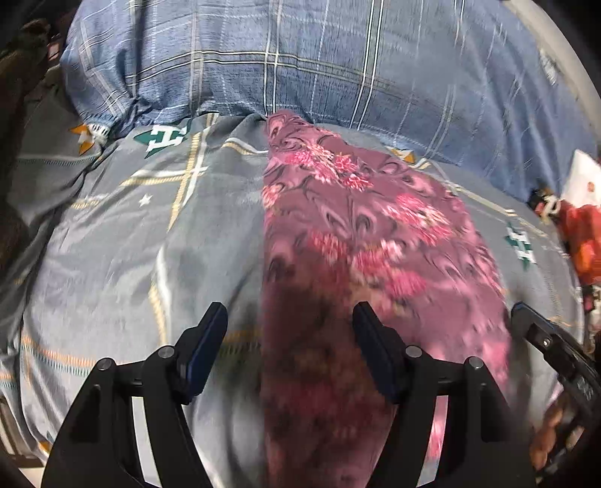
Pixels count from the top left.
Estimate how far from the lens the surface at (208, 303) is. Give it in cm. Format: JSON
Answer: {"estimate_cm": 13.8}
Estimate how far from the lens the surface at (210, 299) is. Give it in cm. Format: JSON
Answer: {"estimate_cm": 14.0}
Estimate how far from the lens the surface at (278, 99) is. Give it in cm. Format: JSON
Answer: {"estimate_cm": 28.2}
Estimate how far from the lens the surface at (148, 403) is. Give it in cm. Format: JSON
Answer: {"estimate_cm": 4.7}
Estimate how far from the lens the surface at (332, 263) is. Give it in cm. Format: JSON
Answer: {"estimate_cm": 12.1}
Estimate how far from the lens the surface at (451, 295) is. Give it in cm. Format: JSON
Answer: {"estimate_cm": 12.0}
